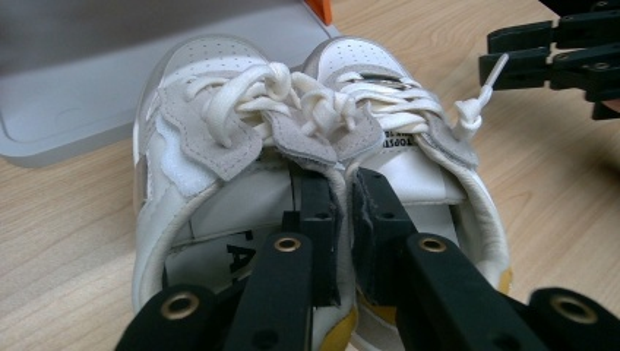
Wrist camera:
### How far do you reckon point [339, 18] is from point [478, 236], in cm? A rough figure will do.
24 cm

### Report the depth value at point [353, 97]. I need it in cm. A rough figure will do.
12 cm

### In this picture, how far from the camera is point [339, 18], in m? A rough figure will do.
0.29 m

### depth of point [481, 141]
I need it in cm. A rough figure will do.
25 cm

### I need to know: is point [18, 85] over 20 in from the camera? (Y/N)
N

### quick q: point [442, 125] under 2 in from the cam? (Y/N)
N

